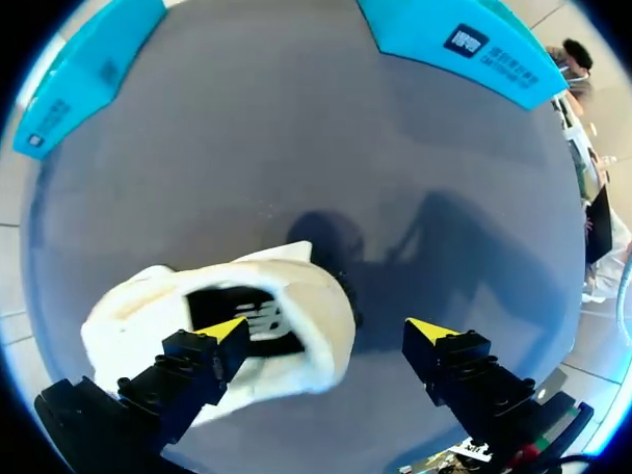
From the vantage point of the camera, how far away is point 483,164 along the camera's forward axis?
0.211 metres

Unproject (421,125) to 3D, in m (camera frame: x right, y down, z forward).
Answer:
(0.118, -0.128, 0.204)

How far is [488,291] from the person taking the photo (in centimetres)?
20.5

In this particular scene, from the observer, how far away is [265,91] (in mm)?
193

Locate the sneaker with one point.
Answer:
(313, 292)

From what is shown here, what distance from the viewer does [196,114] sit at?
0.612ft

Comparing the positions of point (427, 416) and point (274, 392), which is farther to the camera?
point (427, 416)

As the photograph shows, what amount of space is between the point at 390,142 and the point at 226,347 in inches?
8.67

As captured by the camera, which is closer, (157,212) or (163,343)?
(163,343)

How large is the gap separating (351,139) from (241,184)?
11.3 cm

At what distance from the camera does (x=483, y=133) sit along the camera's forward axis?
0.701ft

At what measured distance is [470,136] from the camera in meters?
0.211

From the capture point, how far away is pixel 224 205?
18.7 cm

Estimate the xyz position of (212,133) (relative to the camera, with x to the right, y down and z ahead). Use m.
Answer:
(-0.106, -0.105, 0.187)

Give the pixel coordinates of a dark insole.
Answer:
(247, 309)

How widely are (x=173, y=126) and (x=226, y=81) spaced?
7.8 cm

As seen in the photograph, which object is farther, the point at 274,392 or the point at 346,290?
the point at 346,290

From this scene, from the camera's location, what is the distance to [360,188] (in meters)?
0.196

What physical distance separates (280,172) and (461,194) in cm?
19.7
